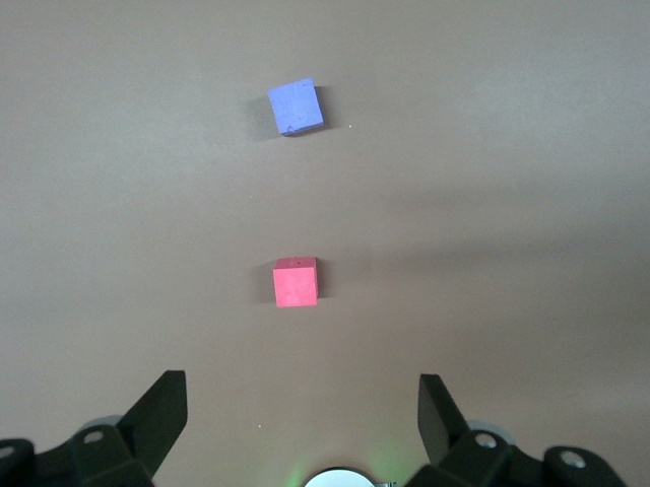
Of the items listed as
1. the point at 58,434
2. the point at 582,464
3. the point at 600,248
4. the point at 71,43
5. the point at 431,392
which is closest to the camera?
the point at 582,464

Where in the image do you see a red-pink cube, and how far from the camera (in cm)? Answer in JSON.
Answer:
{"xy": [296, 281], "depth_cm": 57.7}

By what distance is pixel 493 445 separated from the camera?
103 mm

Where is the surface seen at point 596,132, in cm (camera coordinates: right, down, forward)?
(40.6, -17.5, 59.0)

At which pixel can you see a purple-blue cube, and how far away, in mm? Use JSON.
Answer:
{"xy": [296, 107], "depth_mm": 525}

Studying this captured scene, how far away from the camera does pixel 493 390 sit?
2.239 ft

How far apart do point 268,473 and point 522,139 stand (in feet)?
2.350

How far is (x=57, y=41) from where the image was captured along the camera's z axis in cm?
55.8

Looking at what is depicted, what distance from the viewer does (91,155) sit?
0.593m

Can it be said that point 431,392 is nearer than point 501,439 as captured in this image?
No

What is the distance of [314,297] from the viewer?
583 mm

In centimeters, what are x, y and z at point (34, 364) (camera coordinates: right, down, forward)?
(-50.3, 20.0, 66.7)

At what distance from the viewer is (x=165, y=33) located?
0.557m

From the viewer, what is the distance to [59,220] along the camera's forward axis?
0.614 meters

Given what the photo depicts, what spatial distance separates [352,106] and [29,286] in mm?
593

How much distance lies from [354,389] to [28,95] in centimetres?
68.4

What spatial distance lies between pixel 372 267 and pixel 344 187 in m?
0.135

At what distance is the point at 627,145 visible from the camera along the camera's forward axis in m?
0.594

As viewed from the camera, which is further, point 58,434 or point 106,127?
point 58,434
